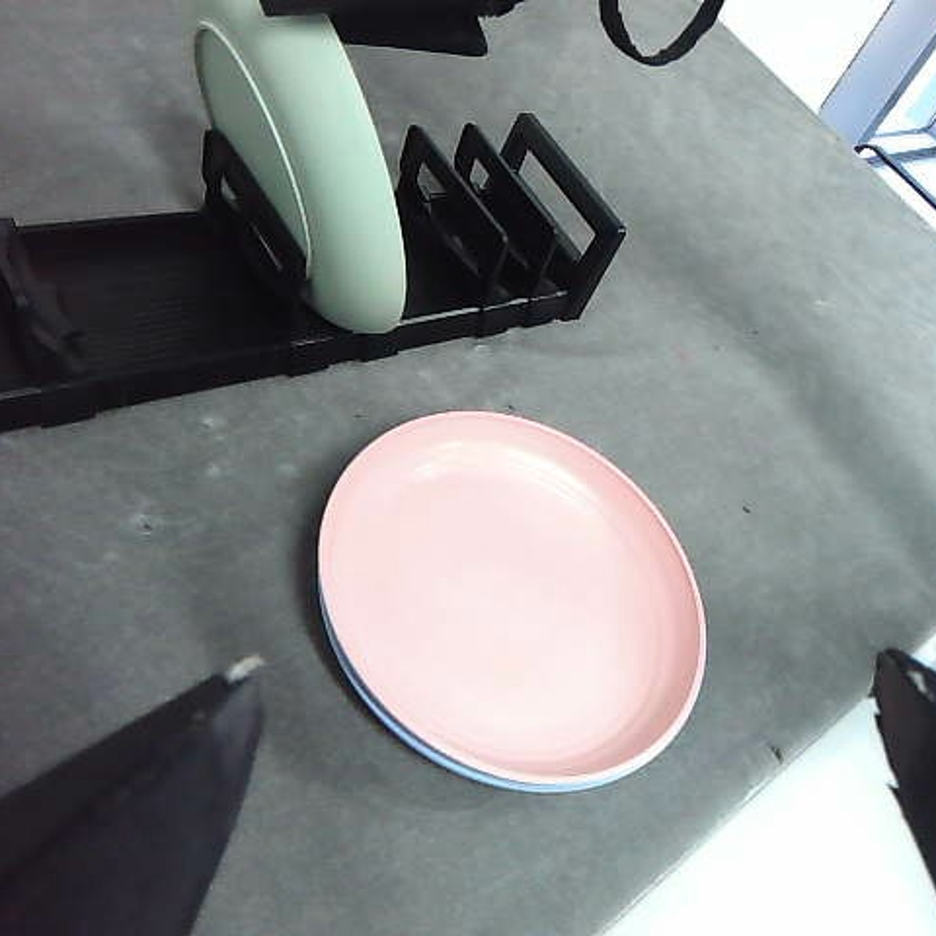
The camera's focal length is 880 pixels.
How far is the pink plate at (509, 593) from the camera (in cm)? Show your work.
Actual size ≈ 20.0 cm
Edges: (337, 482), (687, 716)
Size in pixels = √((687 − 337)² + (716 − 482)²) = 421 px
Depth = focal length × actual size / size in pixels = 880 × 20.0 / 421 = 41.8 cm
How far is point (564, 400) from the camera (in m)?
0.571
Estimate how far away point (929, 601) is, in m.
0.593
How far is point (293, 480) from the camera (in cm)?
45.3
